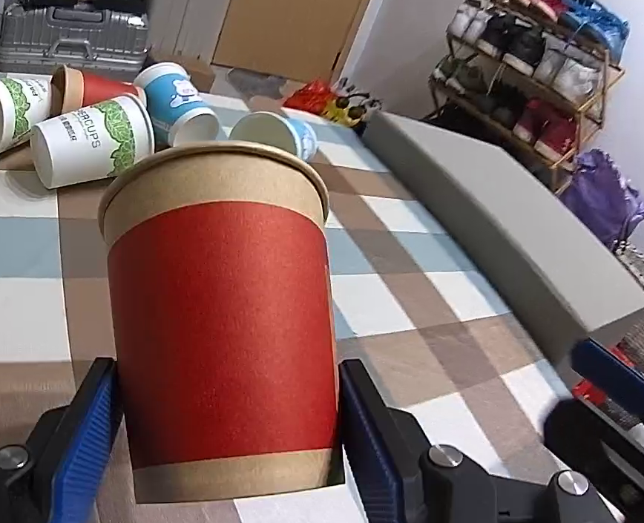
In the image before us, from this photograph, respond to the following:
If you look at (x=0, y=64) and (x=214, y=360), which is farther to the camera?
(x=0, y=64)

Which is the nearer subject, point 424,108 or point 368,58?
point 424,108

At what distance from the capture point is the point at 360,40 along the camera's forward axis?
233.7 centimetres

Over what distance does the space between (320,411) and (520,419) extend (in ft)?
0.969

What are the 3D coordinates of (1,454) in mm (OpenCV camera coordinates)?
(-58, 37, 64)

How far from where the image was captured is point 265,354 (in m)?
0.096

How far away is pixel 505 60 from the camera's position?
4.391 ft

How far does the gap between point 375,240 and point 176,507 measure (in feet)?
1.040

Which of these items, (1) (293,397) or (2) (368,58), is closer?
(1) (293,397)

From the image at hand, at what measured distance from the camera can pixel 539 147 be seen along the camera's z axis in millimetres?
1317

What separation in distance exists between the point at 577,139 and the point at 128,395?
59.61 inches

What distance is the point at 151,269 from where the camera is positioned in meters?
0.101

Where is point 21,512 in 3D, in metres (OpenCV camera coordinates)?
(-0.048, 0.044, 0.056)

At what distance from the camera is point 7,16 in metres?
0.982

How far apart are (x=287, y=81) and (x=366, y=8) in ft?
2.008

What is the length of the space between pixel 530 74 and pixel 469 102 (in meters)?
0.288

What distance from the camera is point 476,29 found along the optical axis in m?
1.418

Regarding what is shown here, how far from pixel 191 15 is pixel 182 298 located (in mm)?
1671

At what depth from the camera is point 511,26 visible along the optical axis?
130.8 cm

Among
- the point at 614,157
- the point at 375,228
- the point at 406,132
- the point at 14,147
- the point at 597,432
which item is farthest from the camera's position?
the point at 614,157

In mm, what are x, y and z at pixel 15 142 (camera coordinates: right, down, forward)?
(-239, -97, 294)

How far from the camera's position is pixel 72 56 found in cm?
114.2

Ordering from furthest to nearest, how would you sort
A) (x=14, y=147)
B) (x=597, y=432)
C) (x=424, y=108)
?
(x=424, y=108), (x=14, y=147), (x=597, y=432)
